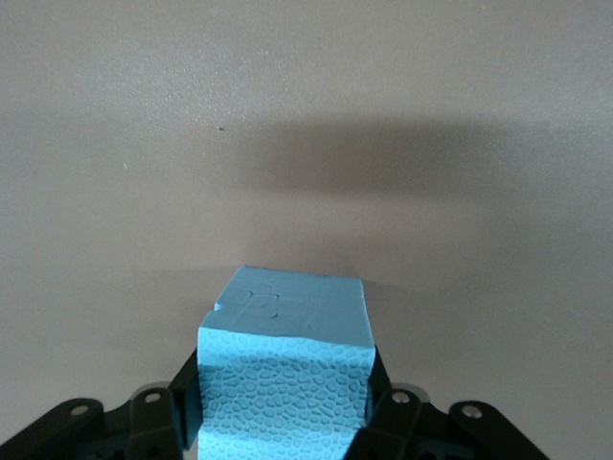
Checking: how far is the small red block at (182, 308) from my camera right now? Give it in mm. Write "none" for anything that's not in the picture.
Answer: none
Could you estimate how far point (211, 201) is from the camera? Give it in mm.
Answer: About 171 mm.
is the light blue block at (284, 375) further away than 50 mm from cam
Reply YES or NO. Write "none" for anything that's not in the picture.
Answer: YES.
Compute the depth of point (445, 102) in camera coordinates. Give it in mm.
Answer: About 155 mm.
